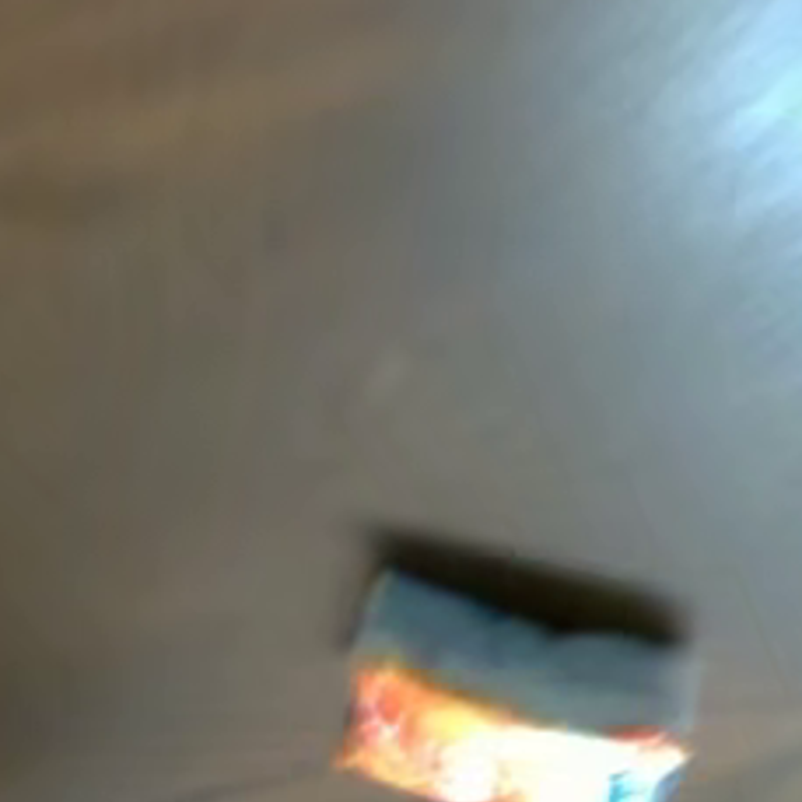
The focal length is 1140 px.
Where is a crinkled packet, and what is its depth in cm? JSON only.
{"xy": [516, 716], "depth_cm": 22.8}
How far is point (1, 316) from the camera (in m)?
0.23
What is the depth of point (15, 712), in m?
0.34
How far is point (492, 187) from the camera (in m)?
0.18
